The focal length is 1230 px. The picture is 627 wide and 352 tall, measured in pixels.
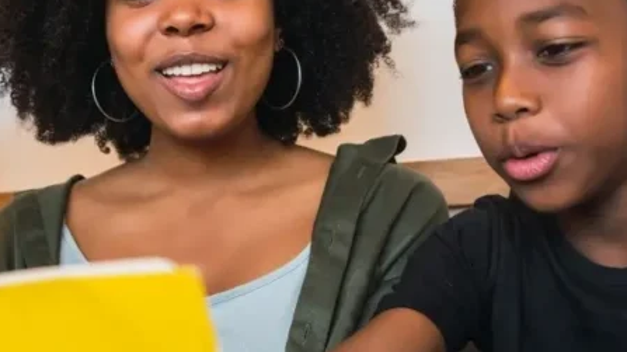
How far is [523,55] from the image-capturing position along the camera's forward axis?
867 mm

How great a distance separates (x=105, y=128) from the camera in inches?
50.9

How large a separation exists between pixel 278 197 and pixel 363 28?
0.21m

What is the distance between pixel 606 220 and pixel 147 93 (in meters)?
0.42

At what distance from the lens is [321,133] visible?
4.22ft

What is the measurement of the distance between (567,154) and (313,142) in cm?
67

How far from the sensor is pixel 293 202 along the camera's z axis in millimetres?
1130

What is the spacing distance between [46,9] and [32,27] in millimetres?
30

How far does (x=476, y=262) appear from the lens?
0.95 metres

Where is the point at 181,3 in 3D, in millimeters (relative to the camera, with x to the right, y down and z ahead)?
(-114, -148, 1068)

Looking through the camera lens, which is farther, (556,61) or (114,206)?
(114,206)

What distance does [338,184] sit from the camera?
1.08 metres

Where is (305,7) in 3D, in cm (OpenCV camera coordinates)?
(-1, -16, 123)

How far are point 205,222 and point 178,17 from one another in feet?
0.65

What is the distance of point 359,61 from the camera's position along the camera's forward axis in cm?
125

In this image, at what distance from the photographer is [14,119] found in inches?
62.2

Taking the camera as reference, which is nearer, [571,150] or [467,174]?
[571,150]

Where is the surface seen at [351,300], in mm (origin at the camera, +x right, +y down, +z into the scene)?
(31, 102, 1011)

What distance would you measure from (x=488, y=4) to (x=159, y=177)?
16.5 inches

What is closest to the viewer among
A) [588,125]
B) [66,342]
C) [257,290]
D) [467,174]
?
[66,342]

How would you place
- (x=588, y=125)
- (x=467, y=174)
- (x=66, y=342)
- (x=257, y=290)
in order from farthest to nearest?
1. (x=467, y=174)
2. (x=257, y=290)
3. (x=588, y=125)
4. (x=66, y=342)

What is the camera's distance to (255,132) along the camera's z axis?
47.1 inches
